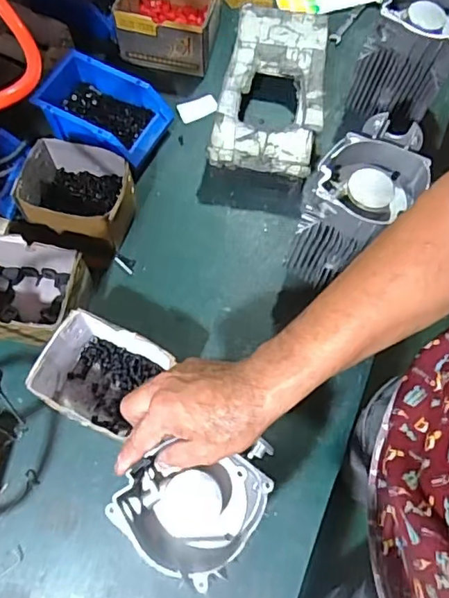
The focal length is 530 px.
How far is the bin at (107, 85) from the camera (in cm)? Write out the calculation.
Edges: (41, 82), (163, 137)
Real size ≈ 20.4 cm
Size in pixels = √((163 − 41)² + (137 − 82)²) = 134 px
Distance = focal length × real size / size in pixels = 530 × 20.4 / 134 = 80.7 cm
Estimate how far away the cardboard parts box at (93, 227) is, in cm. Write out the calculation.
Edges: (16, 179), (135, 212)
Real size ≈ 17.7 cm
Size in pixels = √((135 − 16)² + (212 − 179)²) = 123 px
Distance = focal length × real size / size in pixels = 530 × 17.7 / 123 = 76.3 cm
